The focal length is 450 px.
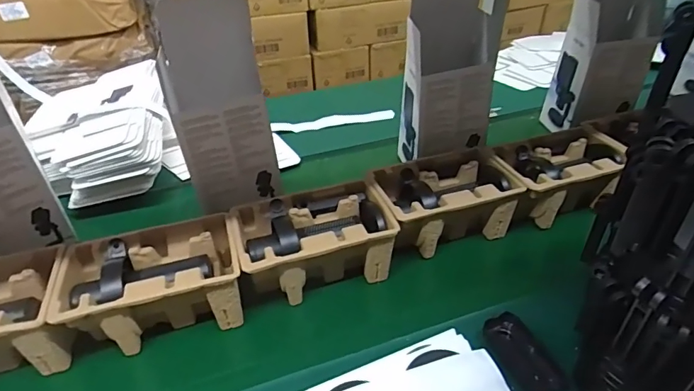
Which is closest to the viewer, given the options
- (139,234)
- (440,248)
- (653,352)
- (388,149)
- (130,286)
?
(653,352)

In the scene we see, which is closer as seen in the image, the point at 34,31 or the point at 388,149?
the point at 388,149

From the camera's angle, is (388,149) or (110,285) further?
(388,149)

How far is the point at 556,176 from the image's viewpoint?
29.24 inches

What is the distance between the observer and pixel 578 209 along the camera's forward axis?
796 millimetres

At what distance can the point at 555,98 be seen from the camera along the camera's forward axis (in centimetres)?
103.6

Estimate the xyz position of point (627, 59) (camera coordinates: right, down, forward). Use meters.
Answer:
(0.569, -0.276, 0.908)

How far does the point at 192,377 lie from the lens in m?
0.598

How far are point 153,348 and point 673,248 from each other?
0.605 meters

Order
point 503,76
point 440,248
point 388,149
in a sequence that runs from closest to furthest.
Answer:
point 440,248
point 388,149
point 503,76

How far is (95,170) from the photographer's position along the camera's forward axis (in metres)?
0.848

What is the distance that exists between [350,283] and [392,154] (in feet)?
1.287

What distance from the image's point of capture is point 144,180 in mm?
865

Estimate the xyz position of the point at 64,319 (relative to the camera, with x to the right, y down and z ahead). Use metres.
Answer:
(-0.334, 0.147, 0.528)

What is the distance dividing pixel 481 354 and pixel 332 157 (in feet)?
1.890

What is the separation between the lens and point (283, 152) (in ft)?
3.214

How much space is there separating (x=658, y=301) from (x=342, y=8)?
174.6 centimetres

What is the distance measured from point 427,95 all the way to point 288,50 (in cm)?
119.4

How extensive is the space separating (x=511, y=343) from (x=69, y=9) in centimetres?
181.6

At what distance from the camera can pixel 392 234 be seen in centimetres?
62.7

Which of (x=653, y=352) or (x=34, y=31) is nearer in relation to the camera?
(x=653, y=352)

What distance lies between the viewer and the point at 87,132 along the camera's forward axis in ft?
3.017

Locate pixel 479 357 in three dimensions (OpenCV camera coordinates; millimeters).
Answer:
(149, 182, 504)
